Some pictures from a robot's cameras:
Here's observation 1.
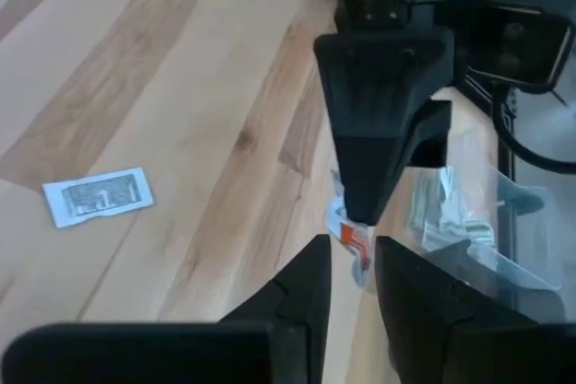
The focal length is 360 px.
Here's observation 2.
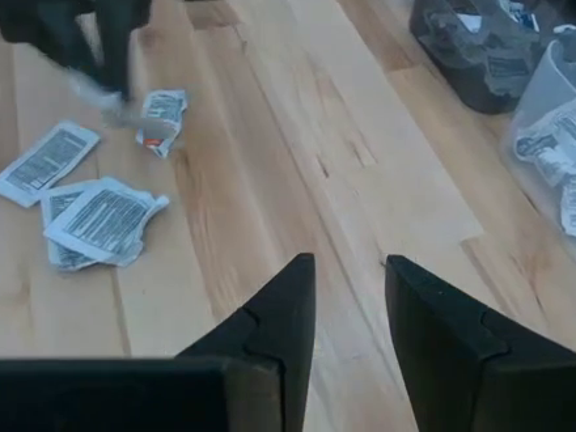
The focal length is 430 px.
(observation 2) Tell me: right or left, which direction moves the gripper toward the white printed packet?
left
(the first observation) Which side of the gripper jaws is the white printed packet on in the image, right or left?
left
